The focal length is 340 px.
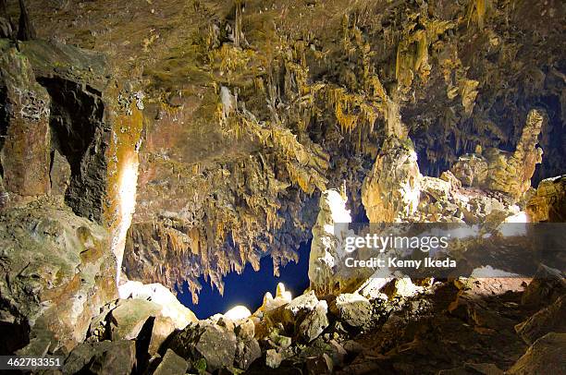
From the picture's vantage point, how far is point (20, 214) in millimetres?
3453

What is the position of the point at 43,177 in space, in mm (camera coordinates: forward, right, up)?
(3748, -2663, 108)

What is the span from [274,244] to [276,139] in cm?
601

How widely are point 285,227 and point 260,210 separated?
295 cm

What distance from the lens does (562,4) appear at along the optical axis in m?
7.81

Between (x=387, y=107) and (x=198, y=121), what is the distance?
4415 mm

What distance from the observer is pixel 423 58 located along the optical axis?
6.82 meters

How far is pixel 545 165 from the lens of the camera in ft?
37.8

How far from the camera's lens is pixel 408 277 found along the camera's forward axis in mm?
5133

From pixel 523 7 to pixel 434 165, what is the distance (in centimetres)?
623

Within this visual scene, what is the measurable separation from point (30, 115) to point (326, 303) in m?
4.05

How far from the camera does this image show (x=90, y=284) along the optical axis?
386 cm

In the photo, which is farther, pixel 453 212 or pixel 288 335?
pixel 453 212

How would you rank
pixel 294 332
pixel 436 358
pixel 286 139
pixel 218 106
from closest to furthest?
1. pixel 436 358
2. pixel 294 332
3. pixel 218 106
4. pixel 286 139

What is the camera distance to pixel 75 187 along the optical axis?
159 inches

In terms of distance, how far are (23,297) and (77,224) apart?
94 centimetres

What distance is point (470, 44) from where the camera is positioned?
8289 mm

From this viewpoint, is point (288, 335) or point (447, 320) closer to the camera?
point (447, 320)

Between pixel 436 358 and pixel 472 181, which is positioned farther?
pixel 472 181

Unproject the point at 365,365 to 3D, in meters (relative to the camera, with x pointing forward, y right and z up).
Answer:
(3.16, 0.78, -1.67)

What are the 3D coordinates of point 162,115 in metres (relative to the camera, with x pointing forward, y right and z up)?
(6.29, -2.26, 1.34)

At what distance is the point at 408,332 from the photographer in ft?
11.9

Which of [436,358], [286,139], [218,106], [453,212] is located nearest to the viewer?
[436,358]
